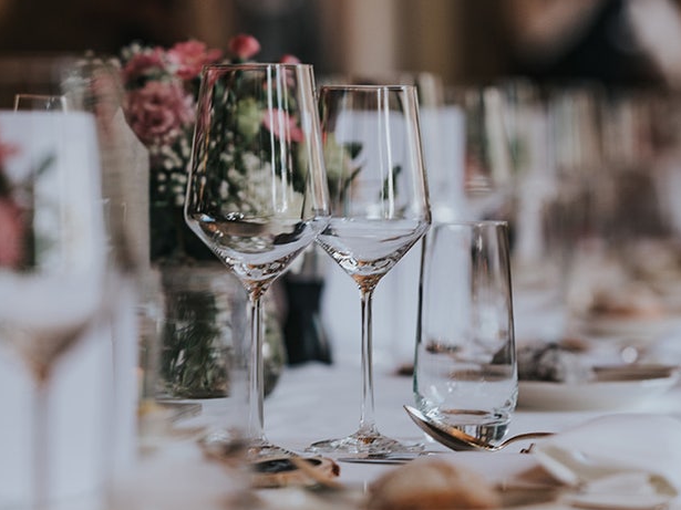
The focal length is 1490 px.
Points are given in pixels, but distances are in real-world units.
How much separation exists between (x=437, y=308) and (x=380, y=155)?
13 centimetres

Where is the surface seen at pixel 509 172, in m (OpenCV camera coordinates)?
(0.21, -0.11, 1.88)

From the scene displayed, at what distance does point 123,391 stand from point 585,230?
2.05 metres

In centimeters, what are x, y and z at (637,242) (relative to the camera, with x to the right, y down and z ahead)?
(63, -3, 316)

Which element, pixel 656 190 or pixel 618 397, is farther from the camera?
pixel 656 190

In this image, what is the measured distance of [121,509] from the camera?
0.71 m

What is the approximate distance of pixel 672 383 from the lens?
1.34 meters

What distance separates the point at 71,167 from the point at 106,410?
0.12 metres

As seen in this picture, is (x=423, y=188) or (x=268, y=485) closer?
(x=268, y=485)

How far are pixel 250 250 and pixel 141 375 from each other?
0.12 metres

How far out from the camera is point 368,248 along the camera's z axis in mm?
1159

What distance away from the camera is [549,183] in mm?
2366

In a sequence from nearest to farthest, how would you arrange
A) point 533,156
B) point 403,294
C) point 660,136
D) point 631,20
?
point 403,294, point 533,156, point 660,136, point 631,20

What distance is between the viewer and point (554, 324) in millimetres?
1878

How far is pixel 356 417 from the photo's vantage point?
1.26m

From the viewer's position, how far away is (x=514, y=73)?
6.89 meters

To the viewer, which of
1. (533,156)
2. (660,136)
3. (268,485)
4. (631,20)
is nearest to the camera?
(268,485)

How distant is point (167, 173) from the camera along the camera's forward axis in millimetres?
1297

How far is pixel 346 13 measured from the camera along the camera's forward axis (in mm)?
9255

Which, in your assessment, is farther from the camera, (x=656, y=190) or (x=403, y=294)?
(x=656, y=190)

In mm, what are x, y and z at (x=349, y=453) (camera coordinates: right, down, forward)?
(7, 147, 1101)

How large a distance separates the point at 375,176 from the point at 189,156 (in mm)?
200

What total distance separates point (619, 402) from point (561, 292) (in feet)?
2.91
